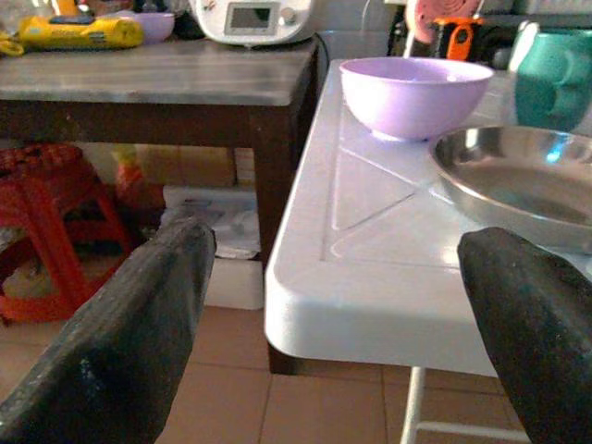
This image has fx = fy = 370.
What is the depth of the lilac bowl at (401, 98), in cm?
33.4
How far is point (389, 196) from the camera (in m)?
0.263
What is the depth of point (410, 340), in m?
0.170
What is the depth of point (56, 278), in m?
0.937
